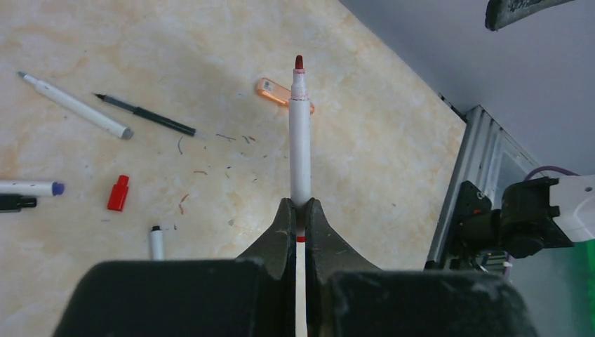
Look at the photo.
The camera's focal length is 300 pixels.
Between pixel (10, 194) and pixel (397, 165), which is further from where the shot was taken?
pixel (397, 165)

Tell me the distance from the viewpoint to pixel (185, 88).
approximately 364 mm

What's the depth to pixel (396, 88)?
approximately 550 mm

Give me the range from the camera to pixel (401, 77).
approximately 570 mm

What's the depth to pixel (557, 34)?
approximately 510 mm

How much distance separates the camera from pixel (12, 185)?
approximately 252 mm

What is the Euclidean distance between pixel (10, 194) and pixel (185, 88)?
approximately 193 mm

